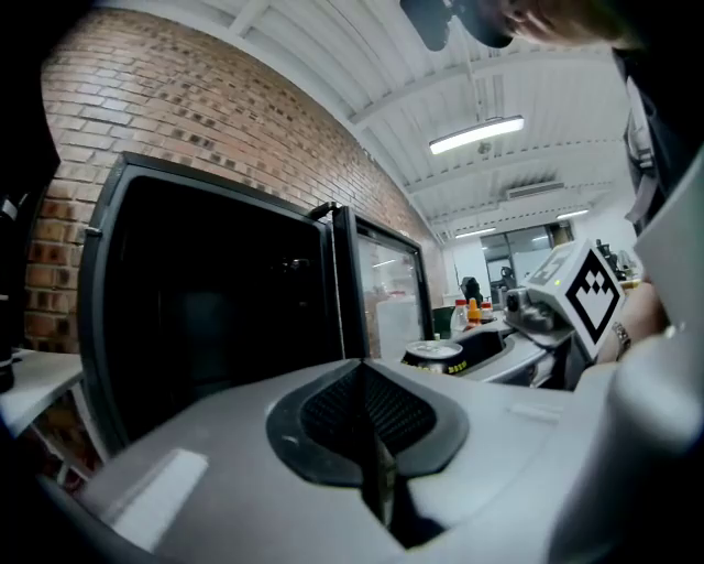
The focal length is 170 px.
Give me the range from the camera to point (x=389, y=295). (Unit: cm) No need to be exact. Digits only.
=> 43
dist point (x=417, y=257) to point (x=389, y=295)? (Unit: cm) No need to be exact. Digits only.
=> 22
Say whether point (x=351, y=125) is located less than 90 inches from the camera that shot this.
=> yep
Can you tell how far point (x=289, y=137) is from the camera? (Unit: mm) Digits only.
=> 742
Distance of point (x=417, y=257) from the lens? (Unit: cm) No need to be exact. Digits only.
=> 56
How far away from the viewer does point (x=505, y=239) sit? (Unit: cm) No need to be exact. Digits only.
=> 311
